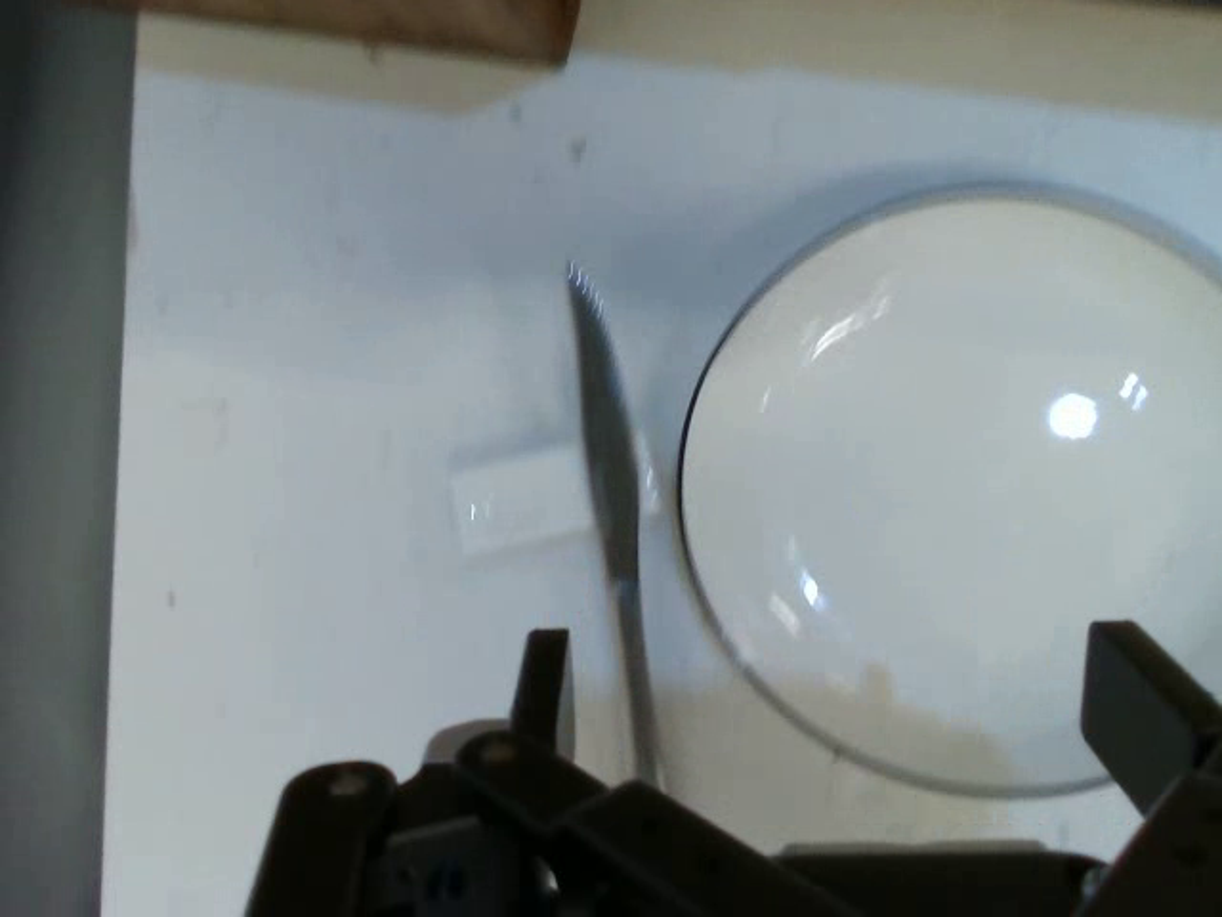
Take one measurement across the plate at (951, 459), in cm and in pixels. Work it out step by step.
Physical size ≈ 18.9 cm
Opposite edges: (950, 197), (950, 789)
Size in the image = 789 − 197 = 592 px
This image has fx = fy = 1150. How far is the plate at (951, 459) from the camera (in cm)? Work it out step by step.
Depth = focal length × physical size ÷ size in the image = 1150 × 18.9 ÷ 592 = 36.7 cm
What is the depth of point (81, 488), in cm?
46.2
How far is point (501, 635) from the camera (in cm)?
41.5
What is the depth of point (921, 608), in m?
0.379
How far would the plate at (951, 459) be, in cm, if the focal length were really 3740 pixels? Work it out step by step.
Depth = focal length × physical size ÷ size in the image = 3740 × 18.9 ÷ 592 = 119.4 cm
